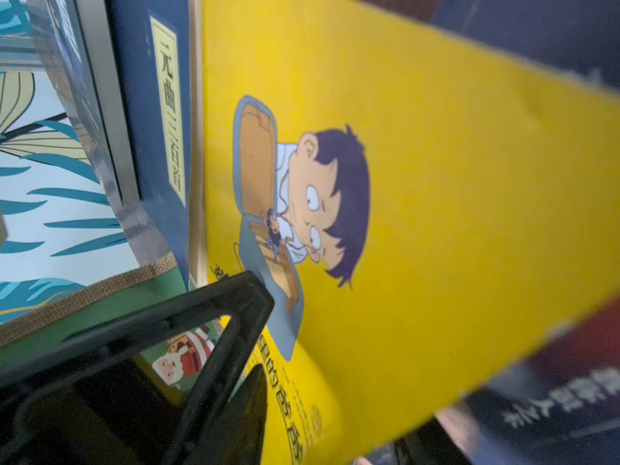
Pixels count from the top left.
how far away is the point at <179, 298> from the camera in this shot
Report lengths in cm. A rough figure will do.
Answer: Maybe 9 cm.
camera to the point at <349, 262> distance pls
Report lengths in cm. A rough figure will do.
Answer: Roughly 8 cm.
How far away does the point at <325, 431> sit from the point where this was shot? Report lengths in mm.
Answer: Estimated at 106 mm.
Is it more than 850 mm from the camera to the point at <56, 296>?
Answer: no
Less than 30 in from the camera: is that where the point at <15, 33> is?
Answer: yes
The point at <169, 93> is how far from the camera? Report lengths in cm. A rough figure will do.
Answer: Approximately 14 cm.
